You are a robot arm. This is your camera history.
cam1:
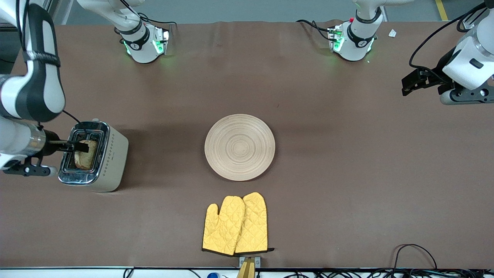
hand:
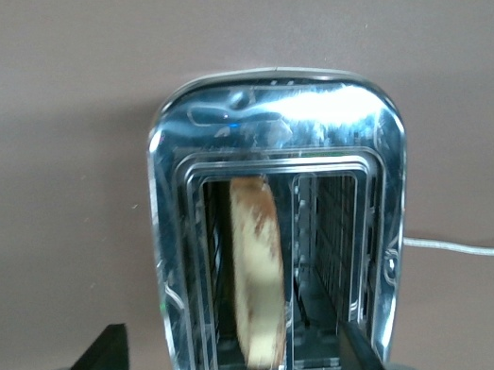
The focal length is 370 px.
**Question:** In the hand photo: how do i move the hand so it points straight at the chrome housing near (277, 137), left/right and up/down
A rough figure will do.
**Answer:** right by 2 cm and up by 9 cm

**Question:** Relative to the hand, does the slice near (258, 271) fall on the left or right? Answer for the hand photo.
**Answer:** right

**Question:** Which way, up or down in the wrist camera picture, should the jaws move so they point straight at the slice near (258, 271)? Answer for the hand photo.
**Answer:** up

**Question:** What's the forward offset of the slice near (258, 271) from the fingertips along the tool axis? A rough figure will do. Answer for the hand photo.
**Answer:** about 3 cm

